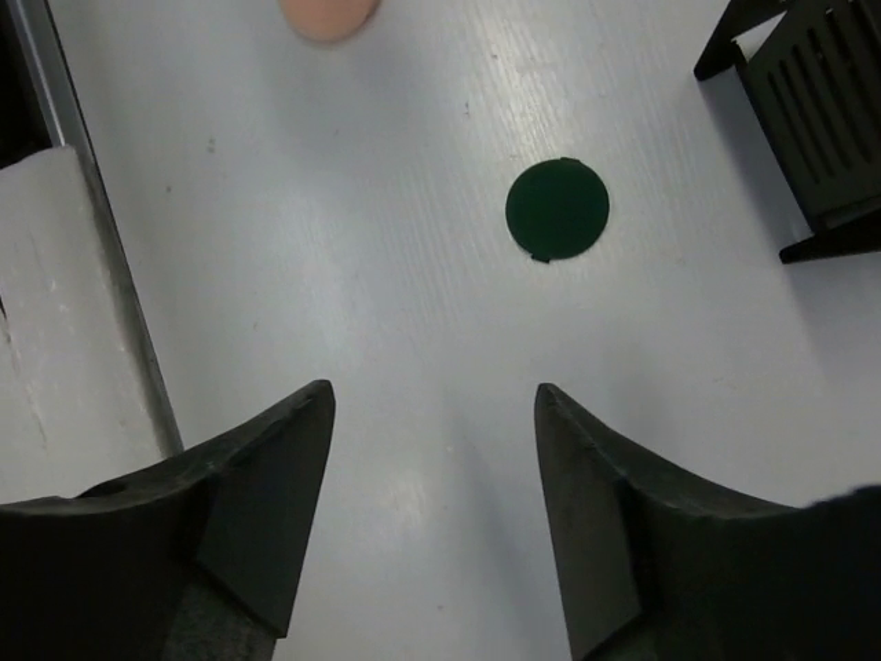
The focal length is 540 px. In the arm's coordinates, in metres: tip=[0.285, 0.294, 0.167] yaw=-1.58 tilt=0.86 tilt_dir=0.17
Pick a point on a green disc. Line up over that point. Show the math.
Green disc: at (558, 200)
Where the gripper would land: (501, 353)
Error right in the picture ≈ 0.030 m
Error up in the picture ≈ 0.081 m
Picture right, in the arm's axes = (cos(yaw), sin(yaw)) = (cos(-1.58), sin(-1.58)) = (-0.009, -1.000)
Picture up, in the arm's axes = (-sin(yaw), cos(yaw)) = (1.000, -0.009)
Move = error right × picture right + error up × picture up = 0.030 × (-0.009, -1.000) + 0.081 × (1.000, -0.009) = (0.081, -0.031) m
New position = tip + move = (0.285, 0.294) + (0.081, -0.031) = (0.366, 0.263) m
Length of the move = √(0.081² + (-0.031)²) = 0.087 m
Lined up to begin with (within 0.02 m)? 0.087 ≥ 0.02, so no
